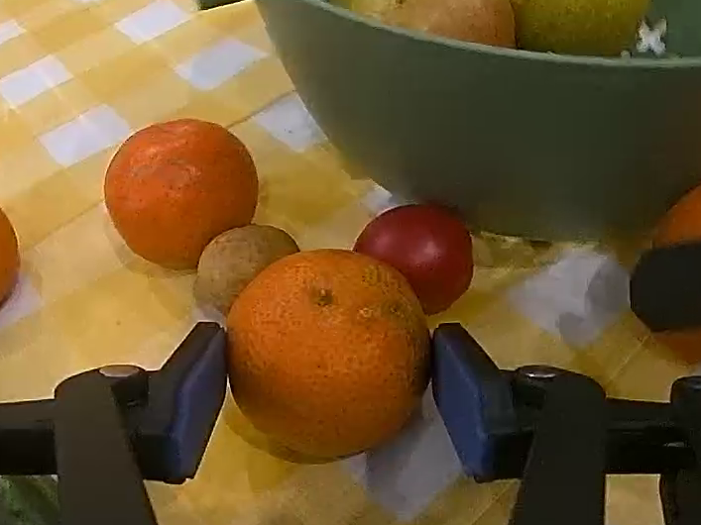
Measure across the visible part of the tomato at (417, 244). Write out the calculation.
True size ≈ 2.9 cm
Opposite edges: (381, 212), (468, 288)
Apparent size = √((468 - 381)² + (288 - 212)²) = 116 px
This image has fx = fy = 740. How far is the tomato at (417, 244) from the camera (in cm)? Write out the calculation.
Depth = focal length · true size / apparent size = 740 · 2.9 / 116 = 18.5 cm
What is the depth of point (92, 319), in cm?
19.3
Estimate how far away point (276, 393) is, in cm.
14.5
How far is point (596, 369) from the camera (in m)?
0.17
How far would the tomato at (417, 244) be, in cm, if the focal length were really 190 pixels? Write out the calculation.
Depth = focal length · true size / apparent size = 190 · 2.9 / 116 = 4.8 cm
